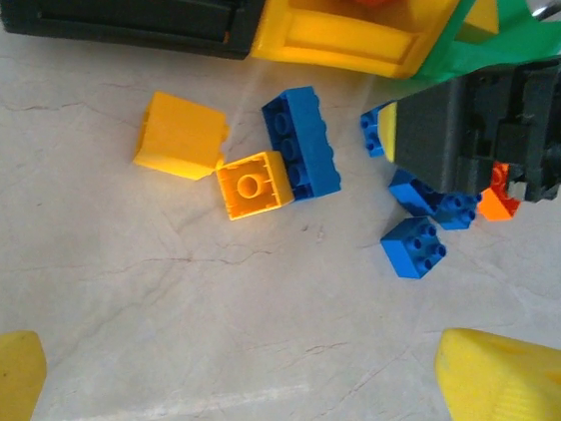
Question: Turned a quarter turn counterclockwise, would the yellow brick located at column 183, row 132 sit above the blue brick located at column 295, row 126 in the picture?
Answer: No

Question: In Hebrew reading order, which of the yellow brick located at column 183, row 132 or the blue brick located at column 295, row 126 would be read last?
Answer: The yellow brick

